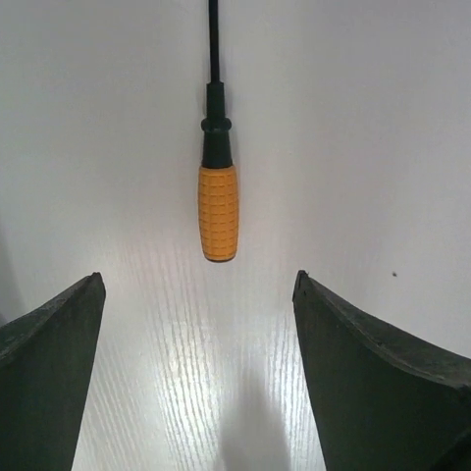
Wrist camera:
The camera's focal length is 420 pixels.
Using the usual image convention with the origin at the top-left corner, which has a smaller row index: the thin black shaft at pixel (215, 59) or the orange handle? the thin black shaft
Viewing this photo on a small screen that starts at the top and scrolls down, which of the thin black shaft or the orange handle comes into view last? the orange handle
